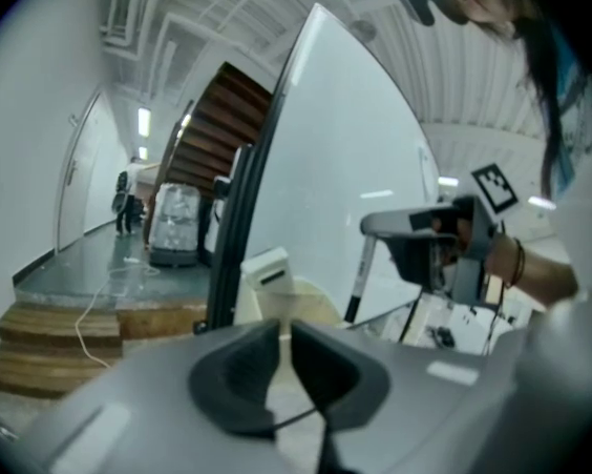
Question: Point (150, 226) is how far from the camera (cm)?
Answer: 195.4 cm

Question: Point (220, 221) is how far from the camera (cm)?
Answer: 18.4 cm

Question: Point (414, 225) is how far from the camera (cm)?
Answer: 14.2 cm

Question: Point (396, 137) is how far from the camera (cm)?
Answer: 41.8 cm

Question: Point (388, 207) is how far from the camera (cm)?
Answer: 41.7 cm

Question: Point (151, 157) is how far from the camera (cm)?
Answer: 317.5 cm

